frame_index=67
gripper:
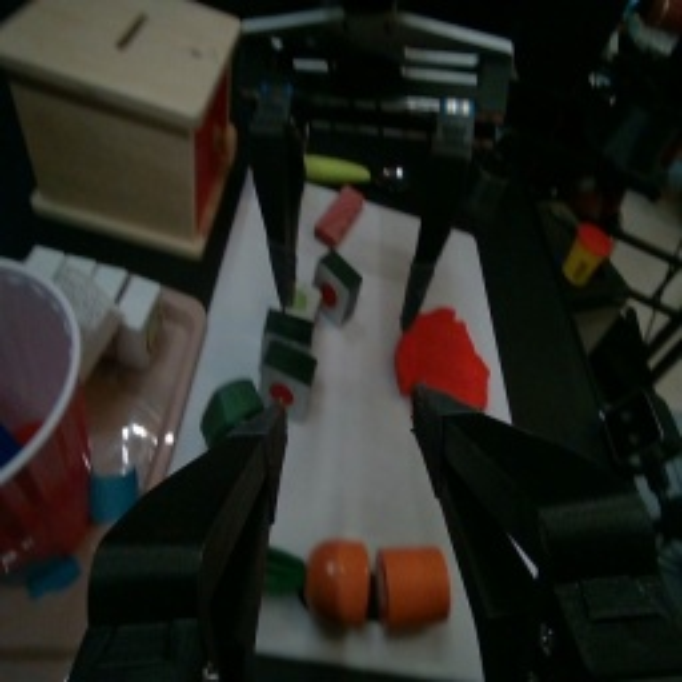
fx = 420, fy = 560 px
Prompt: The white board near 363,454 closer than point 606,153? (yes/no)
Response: yes

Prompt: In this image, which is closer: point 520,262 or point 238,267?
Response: point 238,267

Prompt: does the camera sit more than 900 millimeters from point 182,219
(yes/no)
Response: no

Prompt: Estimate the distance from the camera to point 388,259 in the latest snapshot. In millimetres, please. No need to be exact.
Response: 436

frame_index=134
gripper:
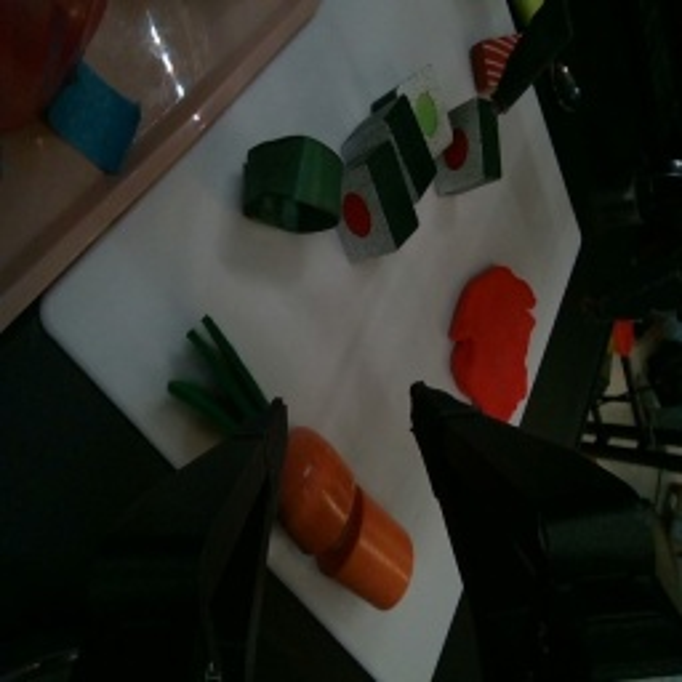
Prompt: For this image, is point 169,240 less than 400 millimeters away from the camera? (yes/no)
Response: yes

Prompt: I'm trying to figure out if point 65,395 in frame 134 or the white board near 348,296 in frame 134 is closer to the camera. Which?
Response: point 65,395 in frame 134

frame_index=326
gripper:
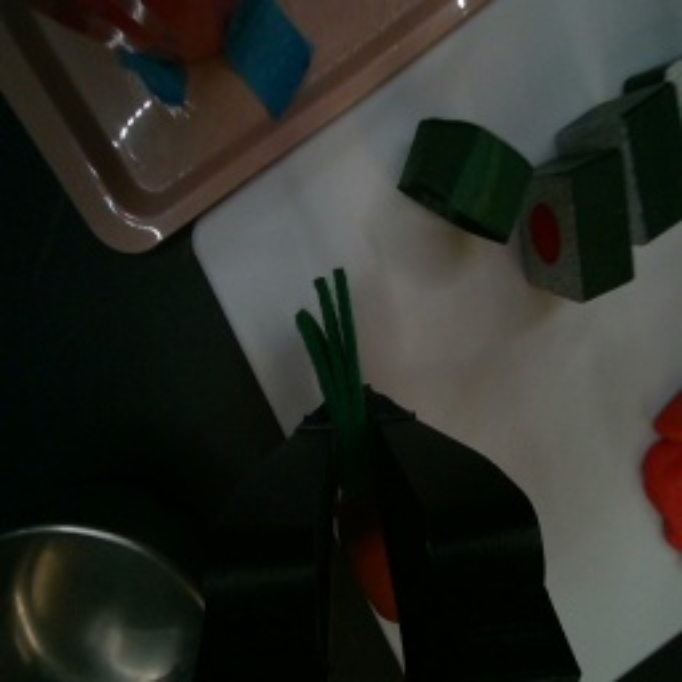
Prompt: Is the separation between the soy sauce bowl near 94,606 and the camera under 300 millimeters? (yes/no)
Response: yes

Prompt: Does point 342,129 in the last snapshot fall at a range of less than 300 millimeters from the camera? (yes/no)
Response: yes

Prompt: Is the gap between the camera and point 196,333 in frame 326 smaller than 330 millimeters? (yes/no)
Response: yes

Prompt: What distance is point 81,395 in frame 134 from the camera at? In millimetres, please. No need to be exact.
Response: 157

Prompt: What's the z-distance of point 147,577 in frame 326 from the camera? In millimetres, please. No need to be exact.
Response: 195

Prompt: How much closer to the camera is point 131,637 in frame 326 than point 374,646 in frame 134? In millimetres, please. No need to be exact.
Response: 43

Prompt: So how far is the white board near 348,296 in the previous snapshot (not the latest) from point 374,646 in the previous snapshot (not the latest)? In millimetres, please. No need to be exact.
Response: 155

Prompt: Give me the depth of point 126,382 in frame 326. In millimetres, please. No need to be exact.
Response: 177

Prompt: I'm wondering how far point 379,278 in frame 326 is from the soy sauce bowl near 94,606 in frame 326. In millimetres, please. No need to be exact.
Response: 178

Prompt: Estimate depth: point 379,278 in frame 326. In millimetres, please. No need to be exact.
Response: 176

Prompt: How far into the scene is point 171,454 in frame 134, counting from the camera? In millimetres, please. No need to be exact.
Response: 175

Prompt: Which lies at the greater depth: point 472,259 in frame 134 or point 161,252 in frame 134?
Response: point 472,259 in frame 134

